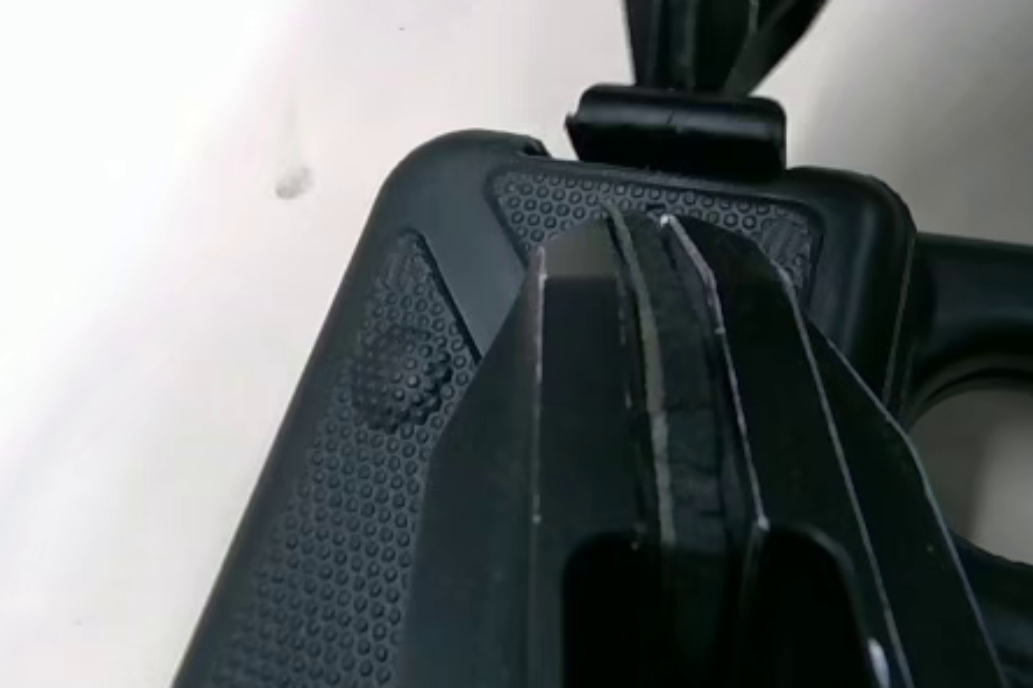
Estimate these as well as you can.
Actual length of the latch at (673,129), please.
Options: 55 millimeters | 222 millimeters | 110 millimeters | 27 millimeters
27 millimeters
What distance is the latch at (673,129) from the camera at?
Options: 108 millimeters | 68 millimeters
108 millimeters
